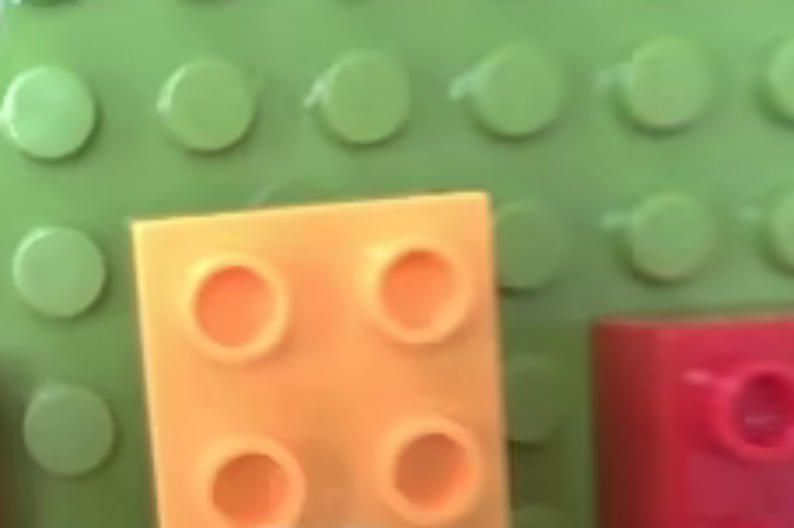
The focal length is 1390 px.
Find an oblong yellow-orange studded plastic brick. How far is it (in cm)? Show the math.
Position in the image: (313, 340)
Opposite edges: (152, 425), (501, 404)
Span in pixels = sqrt((501 - 152)^2 + (425 - 404)^2) = 350 px
Real span: about 3.2 cm
Depth = focal length * real span / span in pixels = 1390 * 3.2 / 350 = 12.7 cm
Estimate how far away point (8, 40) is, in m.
0.14
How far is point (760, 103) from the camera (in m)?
0.15
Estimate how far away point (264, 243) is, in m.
0.12
